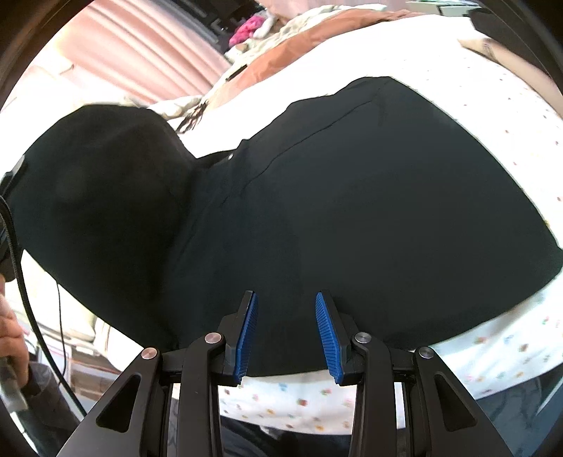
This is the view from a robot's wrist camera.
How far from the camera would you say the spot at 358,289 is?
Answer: roughly 135 millimeters
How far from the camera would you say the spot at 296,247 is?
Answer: roughly 173 millimeters
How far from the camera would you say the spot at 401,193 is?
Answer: roughly 140 millimeters
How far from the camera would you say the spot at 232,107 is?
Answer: roughly 644 millimeters
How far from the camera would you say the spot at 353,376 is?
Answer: roughly 63 millimeters
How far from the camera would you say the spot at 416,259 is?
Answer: roughly 120 millimeters
